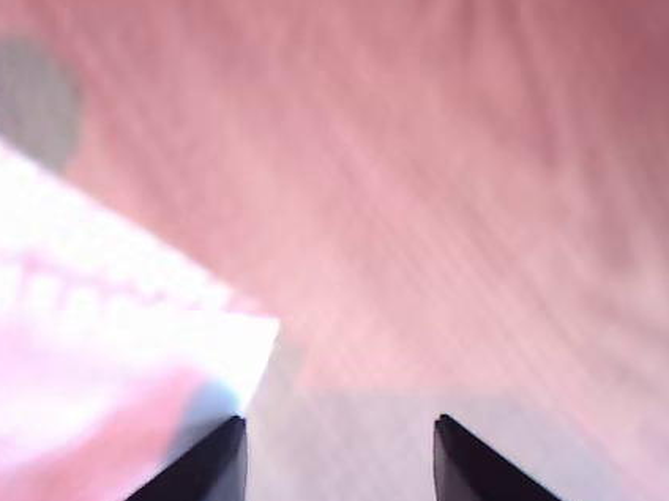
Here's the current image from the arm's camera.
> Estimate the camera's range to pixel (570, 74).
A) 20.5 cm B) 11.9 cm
A) 20.5 cm
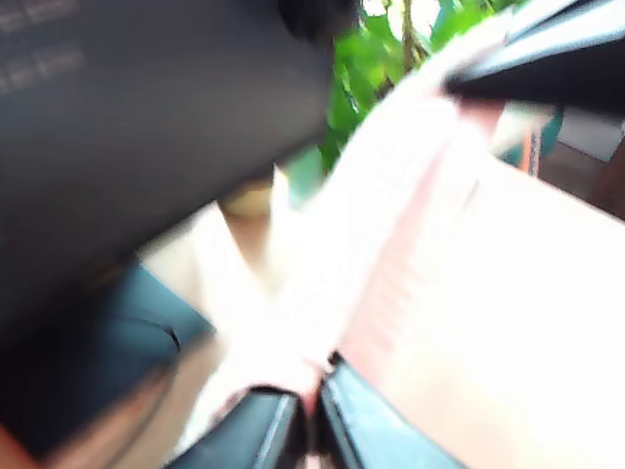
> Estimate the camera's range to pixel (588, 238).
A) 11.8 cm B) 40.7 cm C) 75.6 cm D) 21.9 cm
C) 75.6 cm
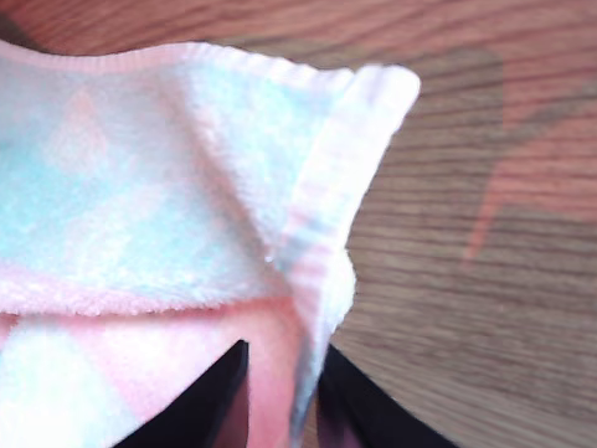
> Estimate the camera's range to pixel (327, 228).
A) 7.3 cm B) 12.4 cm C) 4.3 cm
B) 12.4 cm
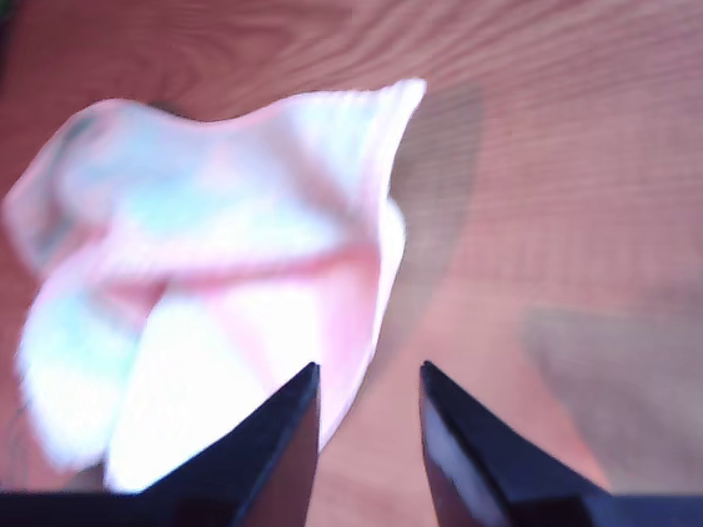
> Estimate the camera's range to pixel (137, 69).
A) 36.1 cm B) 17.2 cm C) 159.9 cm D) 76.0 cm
A) 36.1 cm
